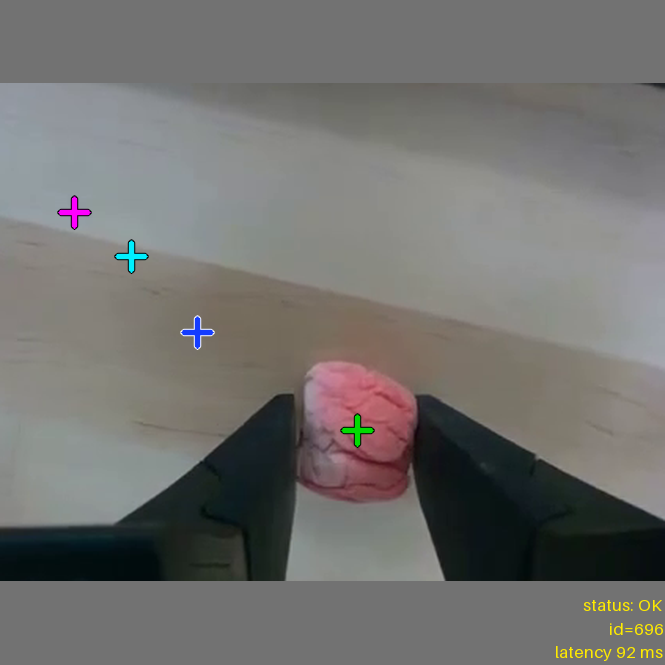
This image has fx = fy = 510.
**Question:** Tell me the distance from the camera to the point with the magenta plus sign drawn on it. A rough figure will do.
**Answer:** Roughly 4 inches.

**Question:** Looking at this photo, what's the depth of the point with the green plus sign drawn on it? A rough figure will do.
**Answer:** About 4 inches from the camera.

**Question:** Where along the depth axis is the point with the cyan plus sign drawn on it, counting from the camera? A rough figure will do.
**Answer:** The depth is 4 inches.

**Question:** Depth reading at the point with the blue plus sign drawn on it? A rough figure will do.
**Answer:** It's 4 inches away.

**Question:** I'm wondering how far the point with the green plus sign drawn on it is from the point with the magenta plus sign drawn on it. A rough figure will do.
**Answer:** They're about 3 inches apart.

